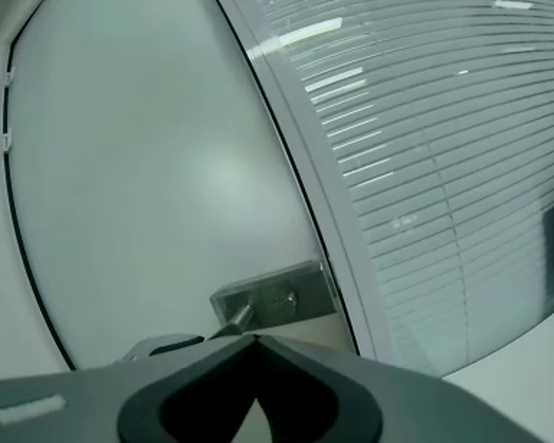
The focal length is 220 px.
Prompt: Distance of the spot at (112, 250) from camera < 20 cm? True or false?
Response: False

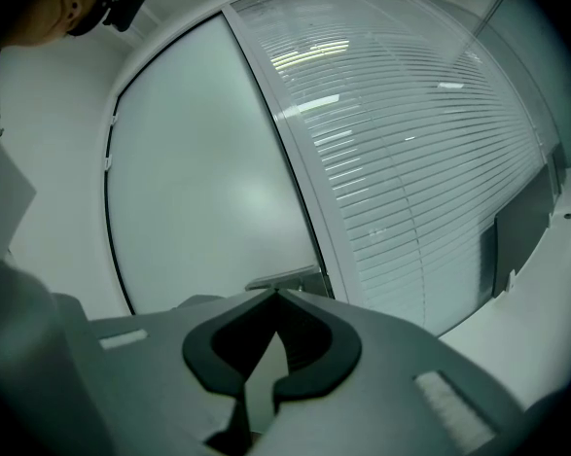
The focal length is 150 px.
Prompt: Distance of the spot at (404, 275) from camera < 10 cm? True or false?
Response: False

